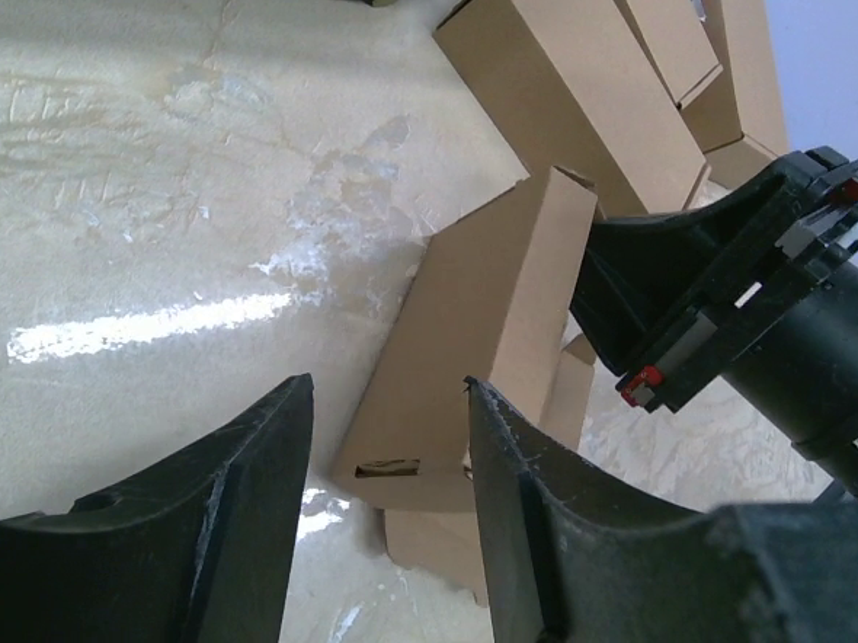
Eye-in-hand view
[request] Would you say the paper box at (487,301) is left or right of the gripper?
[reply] right
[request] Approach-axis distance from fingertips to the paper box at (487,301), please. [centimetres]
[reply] About 5.7 centimetres along the axis.
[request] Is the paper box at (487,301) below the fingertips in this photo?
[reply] No.
